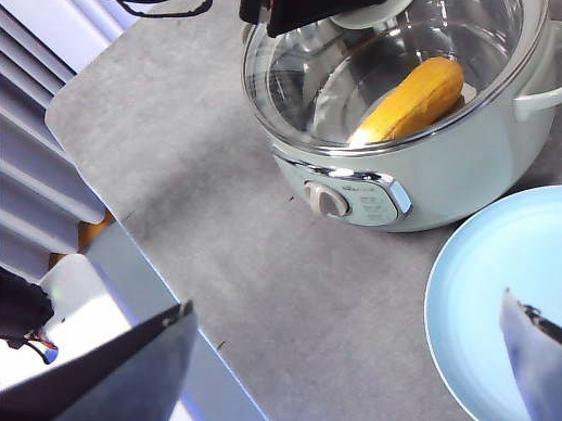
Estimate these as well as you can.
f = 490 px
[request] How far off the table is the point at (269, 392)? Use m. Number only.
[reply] 0.000
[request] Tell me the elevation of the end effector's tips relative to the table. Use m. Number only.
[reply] 0.262
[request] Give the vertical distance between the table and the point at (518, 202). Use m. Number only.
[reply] 0.021
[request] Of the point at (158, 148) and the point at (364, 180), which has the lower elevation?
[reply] point at (158, 148)
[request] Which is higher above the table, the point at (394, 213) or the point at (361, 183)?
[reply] point at (361, 183)
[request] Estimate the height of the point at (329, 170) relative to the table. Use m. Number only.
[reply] 0.115
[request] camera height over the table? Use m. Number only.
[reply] 0.384
